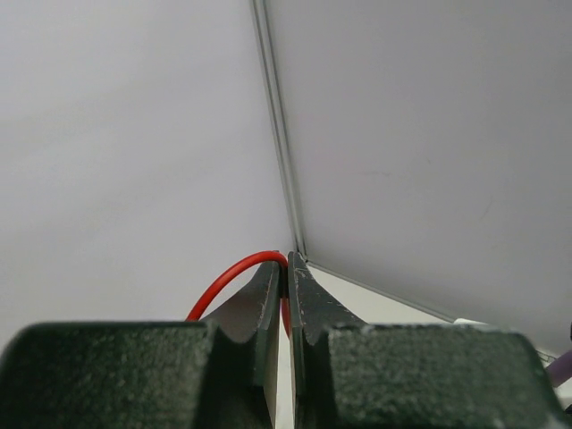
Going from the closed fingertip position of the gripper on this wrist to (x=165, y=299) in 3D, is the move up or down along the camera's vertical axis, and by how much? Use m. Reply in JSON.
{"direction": "down", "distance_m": 0.154}

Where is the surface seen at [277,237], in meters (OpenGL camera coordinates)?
(-0.030, -0.049, -0.994)

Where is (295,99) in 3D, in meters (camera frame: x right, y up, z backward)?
(0.017, 0.280, -0.814)

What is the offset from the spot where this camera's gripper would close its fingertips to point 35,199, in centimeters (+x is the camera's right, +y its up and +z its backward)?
(-38.1, 4.8, -37.6)

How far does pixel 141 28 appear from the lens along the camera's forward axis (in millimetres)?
583

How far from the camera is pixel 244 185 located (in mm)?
850

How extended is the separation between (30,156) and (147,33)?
277 millimetres

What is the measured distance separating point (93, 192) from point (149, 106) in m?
0.180

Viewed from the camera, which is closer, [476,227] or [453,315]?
[476,227]

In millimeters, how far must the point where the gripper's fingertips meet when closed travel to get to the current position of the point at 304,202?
828

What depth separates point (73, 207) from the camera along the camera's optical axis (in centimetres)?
56.8

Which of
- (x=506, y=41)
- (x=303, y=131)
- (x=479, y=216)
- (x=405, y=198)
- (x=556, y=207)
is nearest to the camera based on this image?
(x=506, y=41)

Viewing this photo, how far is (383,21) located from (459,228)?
415 millimetres

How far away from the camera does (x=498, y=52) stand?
518 mm

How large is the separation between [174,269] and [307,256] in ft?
1.476

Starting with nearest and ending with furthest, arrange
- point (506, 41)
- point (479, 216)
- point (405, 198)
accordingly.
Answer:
1. point (506, 41)
2. point (479, 216)
3. point (405, 198)

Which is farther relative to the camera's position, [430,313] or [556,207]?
[430,313]

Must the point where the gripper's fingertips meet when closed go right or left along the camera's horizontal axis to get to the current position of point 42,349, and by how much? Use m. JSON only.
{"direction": "left", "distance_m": 0.021}

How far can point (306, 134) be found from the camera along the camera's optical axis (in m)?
0.845

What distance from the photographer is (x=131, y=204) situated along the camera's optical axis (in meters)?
0.643

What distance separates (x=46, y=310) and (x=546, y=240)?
85.6cm

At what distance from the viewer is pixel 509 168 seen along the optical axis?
58.6 centimetres

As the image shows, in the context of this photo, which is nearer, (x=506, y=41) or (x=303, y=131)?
(x=506, y=41)

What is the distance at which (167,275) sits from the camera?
74.0 cm

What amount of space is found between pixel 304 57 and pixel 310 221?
1.414 ft

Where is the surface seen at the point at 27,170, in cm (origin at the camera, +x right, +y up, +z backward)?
(-38.3, 7.3, -50.9)

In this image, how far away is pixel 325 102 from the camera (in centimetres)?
76.3
